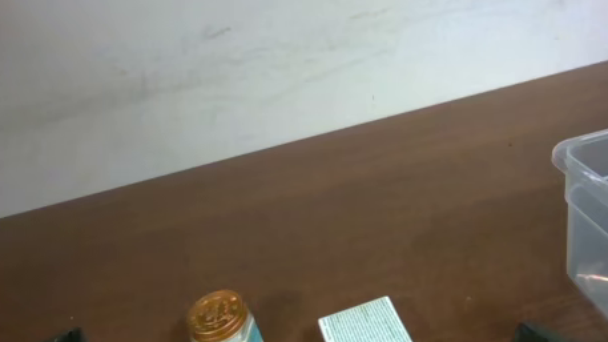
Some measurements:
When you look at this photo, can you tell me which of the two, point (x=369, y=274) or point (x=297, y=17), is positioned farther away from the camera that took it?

point (x=297, y=17)

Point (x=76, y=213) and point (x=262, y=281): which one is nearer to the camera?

point (x=262, y=281)

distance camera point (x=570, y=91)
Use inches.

22.2

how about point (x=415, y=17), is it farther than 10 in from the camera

Yes.

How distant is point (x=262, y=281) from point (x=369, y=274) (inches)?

3.7

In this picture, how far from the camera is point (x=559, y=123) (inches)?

19.6

